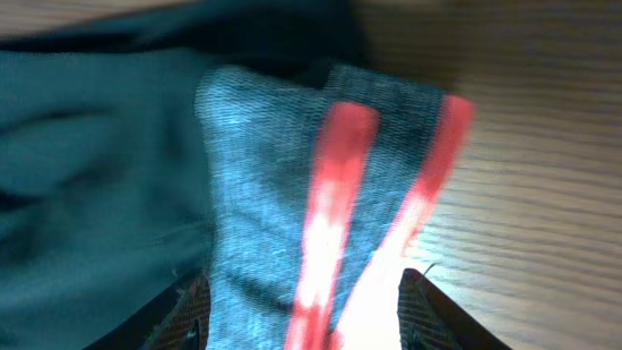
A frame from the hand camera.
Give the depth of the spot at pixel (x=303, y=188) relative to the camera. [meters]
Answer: 0.126 m
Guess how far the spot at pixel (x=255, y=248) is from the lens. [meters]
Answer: 0.139 m
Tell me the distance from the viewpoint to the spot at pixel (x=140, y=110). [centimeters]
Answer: 18.2 cm
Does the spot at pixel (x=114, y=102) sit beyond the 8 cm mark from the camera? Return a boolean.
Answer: true
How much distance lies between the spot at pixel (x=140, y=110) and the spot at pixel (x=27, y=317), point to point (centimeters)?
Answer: 15.1 cm
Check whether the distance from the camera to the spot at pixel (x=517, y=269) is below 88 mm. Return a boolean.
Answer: false
